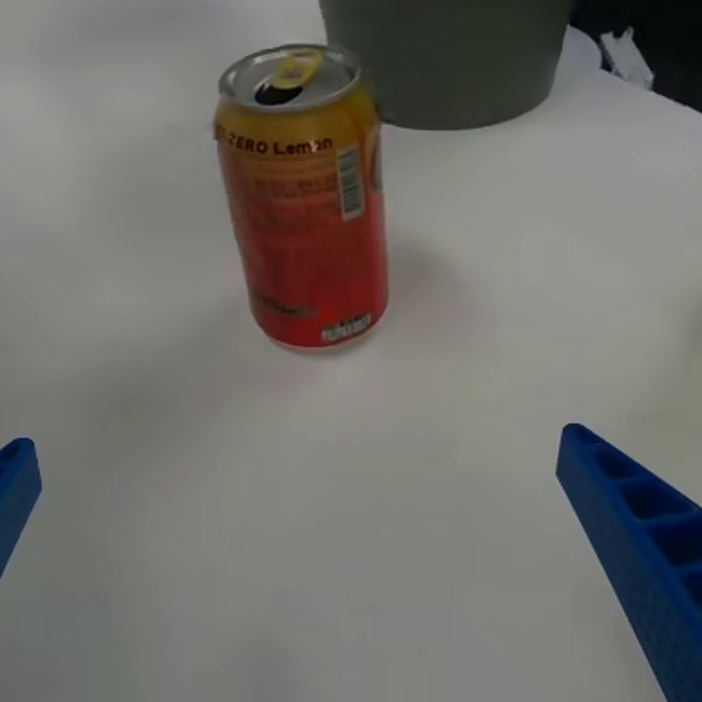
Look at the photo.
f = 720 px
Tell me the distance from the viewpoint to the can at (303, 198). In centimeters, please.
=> 26.5 centimeters
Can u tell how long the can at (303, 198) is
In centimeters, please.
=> 12.7 centimeters
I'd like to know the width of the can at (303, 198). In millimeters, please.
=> 60 millimeters
